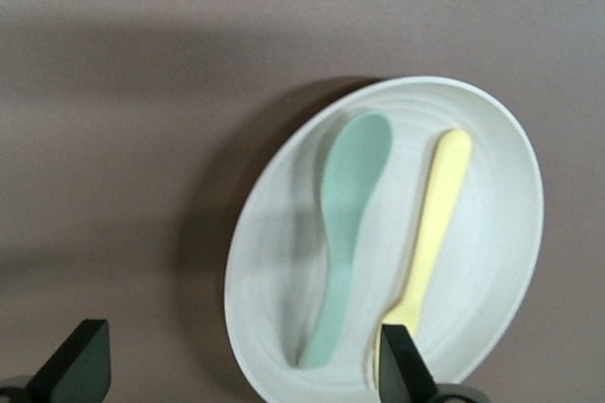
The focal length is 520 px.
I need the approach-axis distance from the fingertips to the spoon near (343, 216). Looks like 10.4 centimeters.
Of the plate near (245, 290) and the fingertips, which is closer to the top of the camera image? The plate near (245, 290) is closer to the top edge than the fingertips.
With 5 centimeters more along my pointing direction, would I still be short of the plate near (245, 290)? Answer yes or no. Yes.
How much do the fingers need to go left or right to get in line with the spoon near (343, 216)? Just about 4.4 centimeters to the right.
